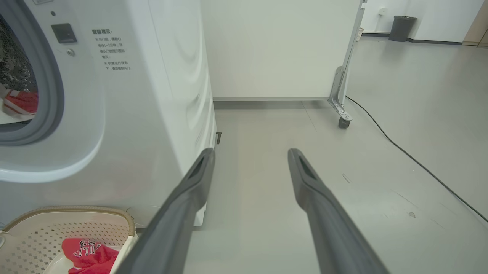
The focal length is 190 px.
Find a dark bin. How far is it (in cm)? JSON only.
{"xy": [402, 26], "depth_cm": 257.9}
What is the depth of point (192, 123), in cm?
43.8
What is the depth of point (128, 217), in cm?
36.6
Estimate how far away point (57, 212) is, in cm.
38.3
